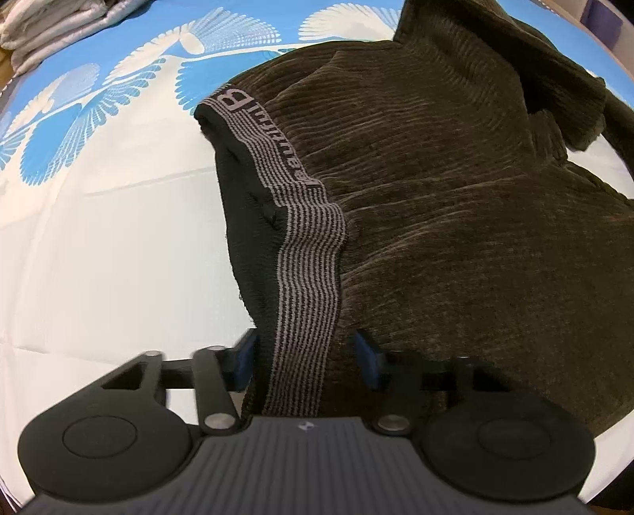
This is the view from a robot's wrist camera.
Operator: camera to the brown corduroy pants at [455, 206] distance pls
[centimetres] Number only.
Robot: 16.3
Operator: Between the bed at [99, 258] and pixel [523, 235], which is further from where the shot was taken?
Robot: bed at [99, 258]
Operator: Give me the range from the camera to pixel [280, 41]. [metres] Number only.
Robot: 0.290
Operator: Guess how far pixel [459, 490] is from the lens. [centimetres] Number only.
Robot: 3.6
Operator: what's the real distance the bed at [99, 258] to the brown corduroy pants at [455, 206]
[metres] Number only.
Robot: 0.264
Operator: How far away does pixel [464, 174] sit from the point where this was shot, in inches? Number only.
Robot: 6.9
